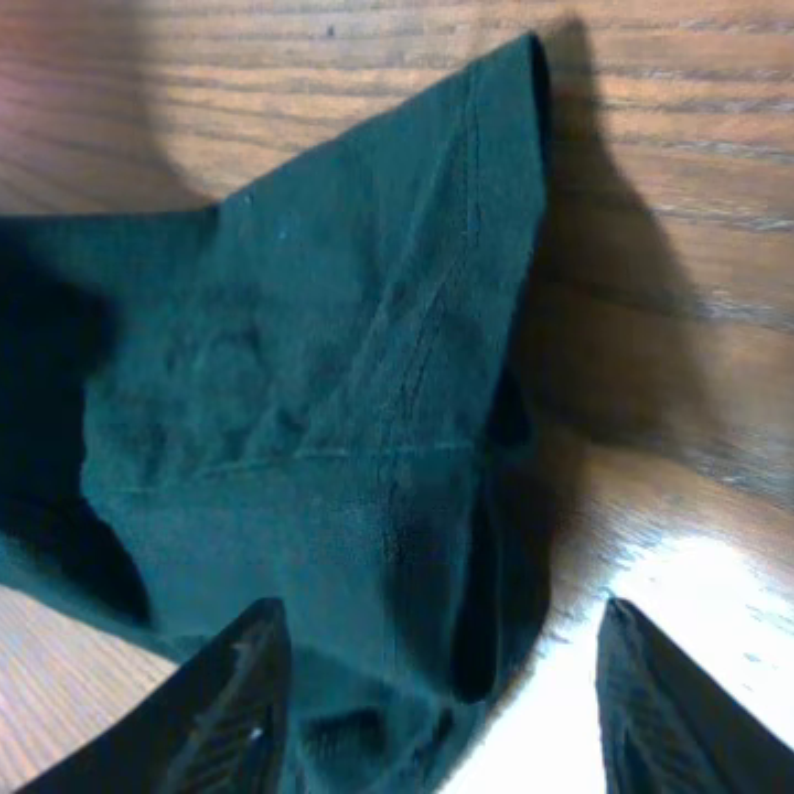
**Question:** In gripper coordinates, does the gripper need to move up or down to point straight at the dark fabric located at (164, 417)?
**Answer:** down

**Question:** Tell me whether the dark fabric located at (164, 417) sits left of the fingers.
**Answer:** yes

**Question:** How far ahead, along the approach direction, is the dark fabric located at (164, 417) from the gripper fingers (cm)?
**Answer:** 11.1

